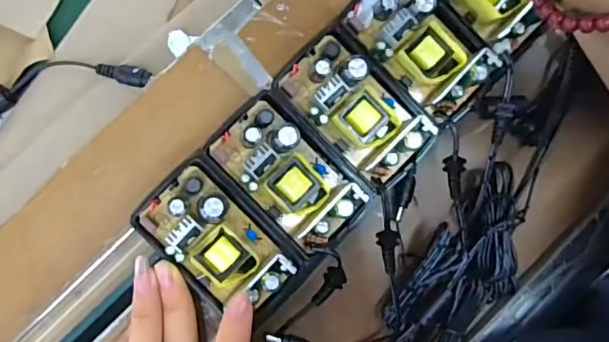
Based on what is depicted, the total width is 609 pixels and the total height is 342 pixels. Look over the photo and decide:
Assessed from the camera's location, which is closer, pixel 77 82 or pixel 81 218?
pixel 81 218

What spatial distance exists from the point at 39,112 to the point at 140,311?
13.8cm

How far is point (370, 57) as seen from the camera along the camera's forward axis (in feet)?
0.918

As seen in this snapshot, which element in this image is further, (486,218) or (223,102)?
(486,218)

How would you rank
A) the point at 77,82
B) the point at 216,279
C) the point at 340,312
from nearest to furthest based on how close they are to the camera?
the point at 216,279, the point at 77,82, the point at 340,312

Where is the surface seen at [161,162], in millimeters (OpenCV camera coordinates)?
(-75, -5, 279)

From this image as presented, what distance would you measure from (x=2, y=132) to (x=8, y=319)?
11.0 centimetres

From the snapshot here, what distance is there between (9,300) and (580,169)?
1.143 feet

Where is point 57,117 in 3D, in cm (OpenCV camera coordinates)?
(-14.4, -3.1, 30.9)

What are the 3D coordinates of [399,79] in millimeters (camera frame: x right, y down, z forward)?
(51, -48, 281)

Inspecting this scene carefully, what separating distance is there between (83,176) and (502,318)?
263 millimetres

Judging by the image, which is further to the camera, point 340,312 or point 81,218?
point 340,312

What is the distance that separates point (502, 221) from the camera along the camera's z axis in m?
0.311

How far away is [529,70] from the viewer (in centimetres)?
33.4

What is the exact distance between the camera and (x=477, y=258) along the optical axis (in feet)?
1.036

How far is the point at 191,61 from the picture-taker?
0.277 metres

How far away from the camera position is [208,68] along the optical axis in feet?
0.914

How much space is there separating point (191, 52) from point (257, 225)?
96mm

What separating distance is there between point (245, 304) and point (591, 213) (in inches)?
9.23

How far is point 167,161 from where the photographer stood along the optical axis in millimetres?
280

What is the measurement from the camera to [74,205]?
0.272 metres

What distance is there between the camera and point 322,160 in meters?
0.279

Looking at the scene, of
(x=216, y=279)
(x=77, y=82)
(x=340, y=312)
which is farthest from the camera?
(x=340, y=312)
